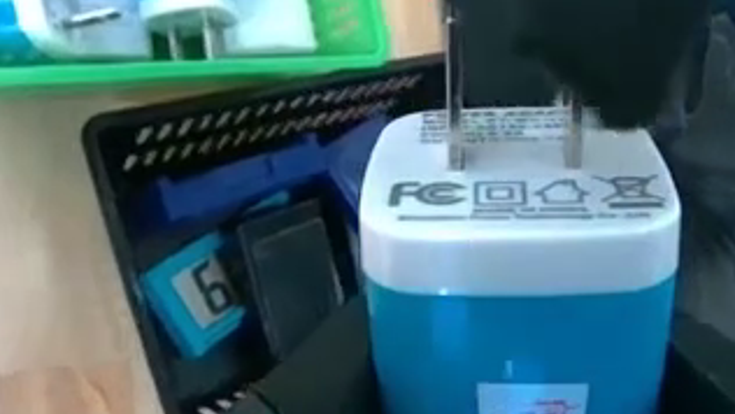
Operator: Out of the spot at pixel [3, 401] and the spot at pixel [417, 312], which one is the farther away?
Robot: The spot at pixel [3, 401].
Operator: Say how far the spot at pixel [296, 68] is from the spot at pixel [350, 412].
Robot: 7.9 inches.
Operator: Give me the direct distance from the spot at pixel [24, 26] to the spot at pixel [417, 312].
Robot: 7.6 inches.
